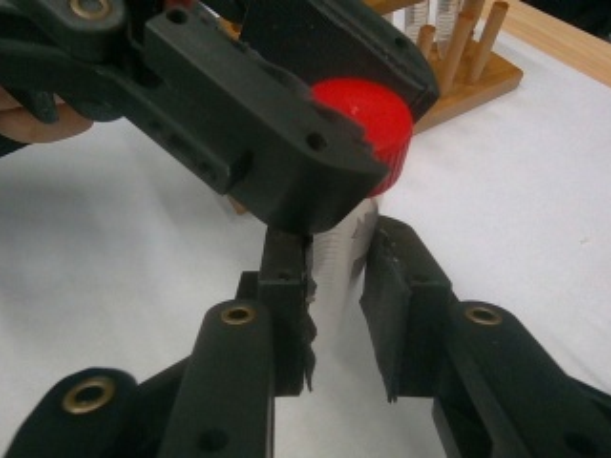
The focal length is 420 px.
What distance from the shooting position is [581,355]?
0.201 meters

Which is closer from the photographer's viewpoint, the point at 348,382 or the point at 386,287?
the point at 386,287

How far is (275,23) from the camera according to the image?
8.0cm

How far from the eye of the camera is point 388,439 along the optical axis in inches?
7.06

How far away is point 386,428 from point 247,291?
12.9 centimetres

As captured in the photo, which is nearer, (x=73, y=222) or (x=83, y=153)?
(x=73, y=222)

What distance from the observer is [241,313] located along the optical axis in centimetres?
7.2

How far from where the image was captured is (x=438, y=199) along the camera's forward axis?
25.9cm

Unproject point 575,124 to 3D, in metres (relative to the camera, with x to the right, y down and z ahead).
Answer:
(0.192, -0.074, 0.299)

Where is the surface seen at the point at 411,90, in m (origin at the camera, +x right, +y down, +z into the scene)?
(0.019, -0.025, 0.074)

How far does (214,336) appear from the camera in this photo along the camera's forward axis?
0.214 ft

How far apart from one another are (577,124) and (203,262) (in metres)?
0.276

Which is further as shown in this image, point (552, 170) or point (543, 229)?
point (552, 170)

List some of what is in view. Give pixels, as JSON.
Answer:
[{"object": "red cap", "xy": [373, 115]}]

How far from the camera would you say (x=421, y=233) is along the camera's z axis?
0.801ft

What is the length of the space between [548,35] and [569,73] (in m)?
0.100

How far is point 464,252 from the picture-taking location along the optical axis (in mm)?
236

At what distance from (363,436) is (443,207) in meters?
0.141
